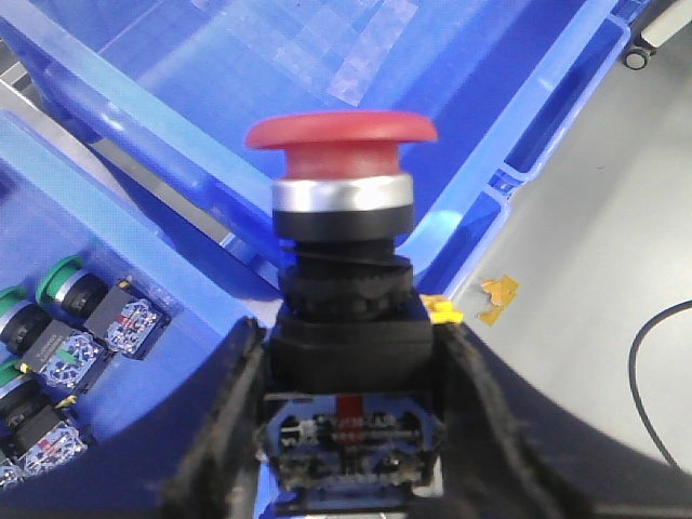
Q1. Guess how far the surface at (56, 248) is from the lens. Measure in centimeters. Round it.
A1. 38cm

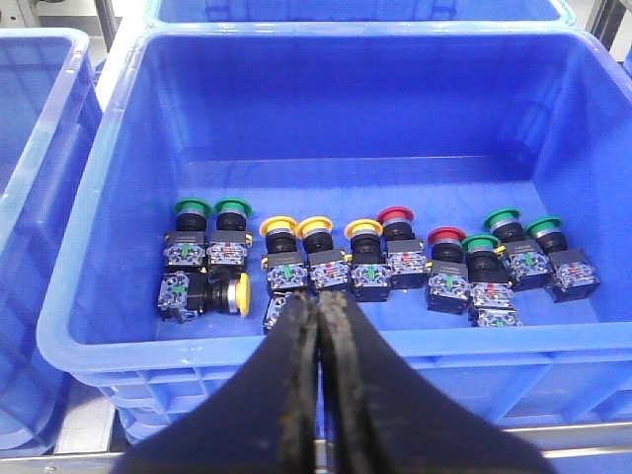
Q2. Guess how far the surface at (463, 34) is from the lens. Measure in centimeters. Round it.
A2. 46cm

